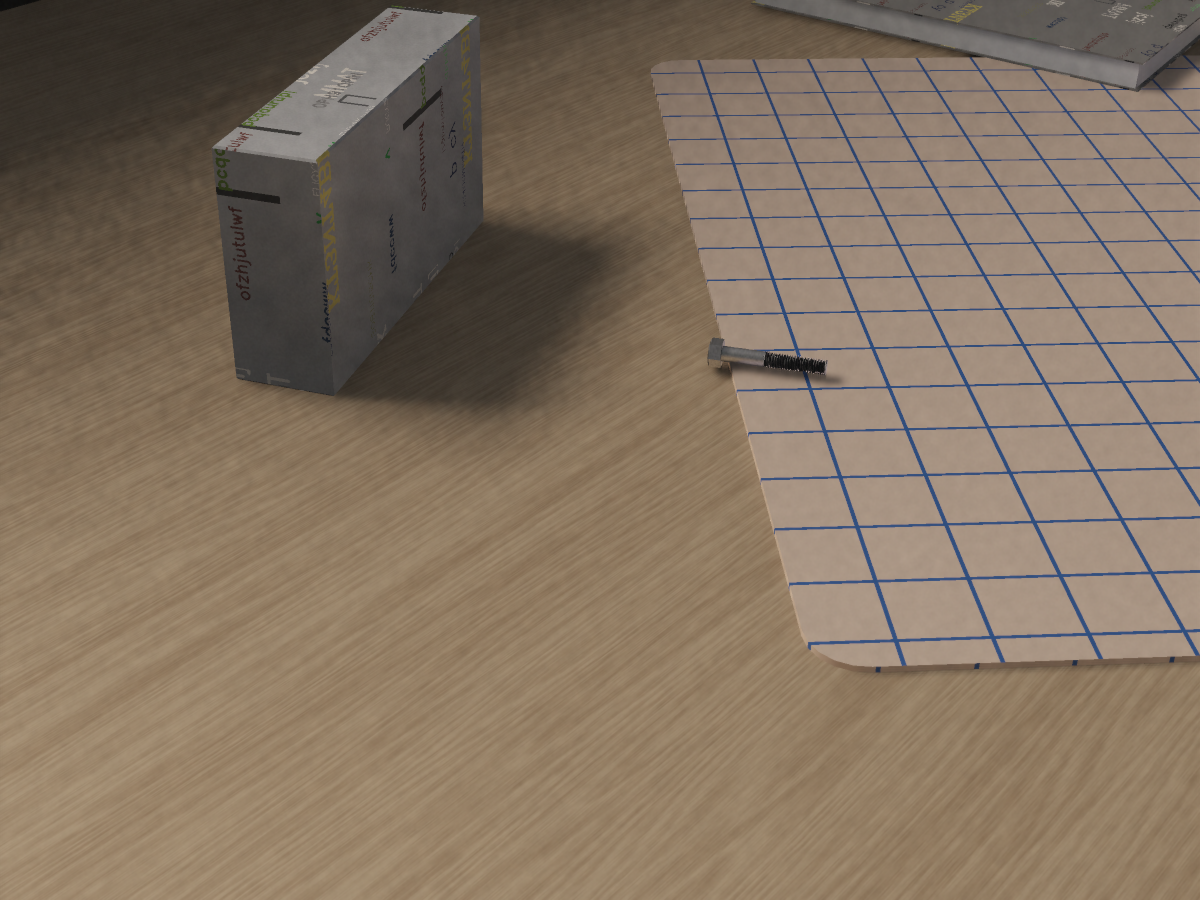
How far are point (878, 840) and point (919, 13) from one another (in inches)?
23.73

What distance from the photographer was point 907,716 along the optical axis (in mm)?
492

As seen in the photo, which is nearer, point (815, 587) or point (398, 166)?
point (815, 587)

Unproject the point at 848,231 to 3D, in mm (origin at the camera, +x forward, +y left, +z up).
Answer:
(750, -106, 93)

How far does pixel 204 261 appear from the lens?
28.38 inches

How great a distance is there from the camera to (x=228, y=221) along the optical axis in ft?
1.988

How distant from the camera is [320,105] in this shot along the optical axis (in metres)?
0.624

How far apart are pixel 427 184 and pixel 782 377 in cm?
15.9

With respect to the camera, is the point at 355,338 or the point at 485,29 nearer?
the point at 355,338

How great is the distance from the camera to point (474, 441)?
609 mm

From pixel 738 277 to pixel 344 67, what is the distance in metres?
0.177

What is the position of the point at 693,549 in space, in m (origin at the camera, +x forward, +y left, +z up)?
(0.558, -0.030, -0.031)

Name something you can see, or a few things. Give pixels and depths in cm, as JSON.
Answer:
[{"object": "bolt", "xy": [761, 358], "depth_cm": 64.4}]

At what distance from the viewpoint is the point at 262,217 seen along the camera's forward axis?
0.601 metres

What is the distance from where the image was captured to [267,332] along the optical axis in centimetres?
62.6

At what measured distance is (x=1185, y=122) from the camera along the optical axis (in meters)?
0.861

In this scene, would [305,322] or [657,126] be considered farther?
[657,126]

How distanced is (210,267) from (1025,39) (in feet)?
1.481
